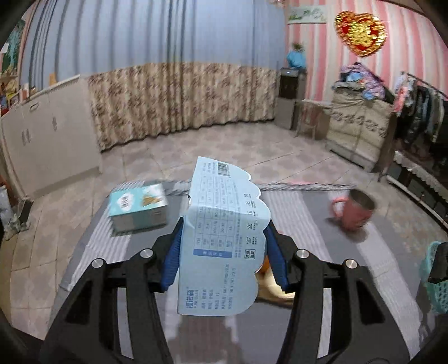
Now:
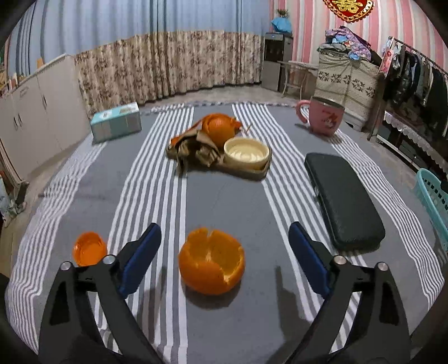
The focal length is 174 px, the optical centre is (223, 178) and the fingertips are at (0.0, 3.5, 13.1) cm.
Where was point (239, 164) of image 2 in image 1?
[283, 299]
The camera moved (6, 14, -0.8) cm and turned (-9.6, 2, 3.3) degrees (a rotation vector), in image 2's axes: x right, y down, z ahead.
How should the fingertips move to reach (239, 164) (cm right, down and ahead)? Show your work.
Same point in image 1: (283, 299)
Lens distortion: too large to triangulate
Depth ≈ 21.2 cm
Right of the camera = (x − centre x) × depth / focal length = (239 − 223) × 21.2 / 174 = 1.9 cm
Down from the camera = (y − centre y) × depth / focal length = (164 − 178) × 21.2 / 174 = -1.7 cm
From the fingertips = (right, down, depth) − fingertips = (1.9, -1.7, 21.2) − (0.0, 3.5, 13.1) = (1.9, -5.2, 8.1) cm
Between the fingers? no
